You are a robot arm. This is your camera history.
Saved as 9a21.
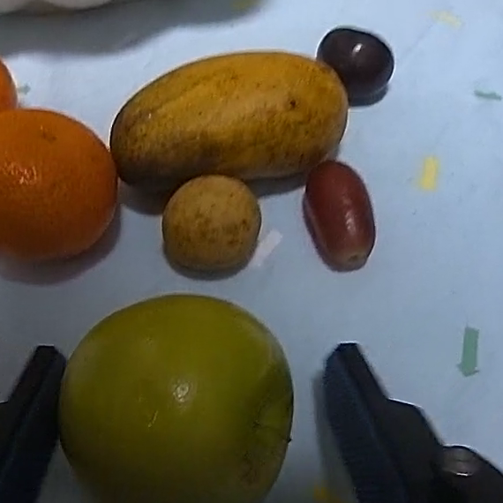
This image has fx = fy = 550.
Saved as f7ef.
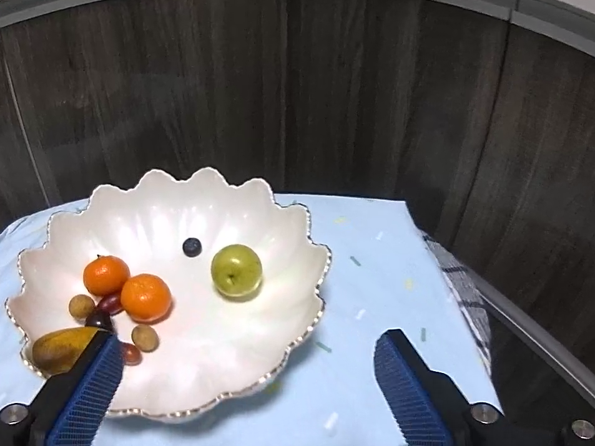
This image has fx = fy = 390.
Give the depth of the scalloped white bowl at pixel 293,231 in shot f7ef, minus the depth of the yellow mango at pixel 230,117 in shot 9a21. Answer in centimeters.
21.8 centimetres.

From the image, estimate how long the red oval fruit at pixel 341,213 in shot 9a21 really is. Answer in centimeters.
3.3 centimetres.

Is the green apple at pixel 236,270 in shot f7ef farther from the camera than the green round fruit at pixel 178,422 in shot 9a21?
Yes.

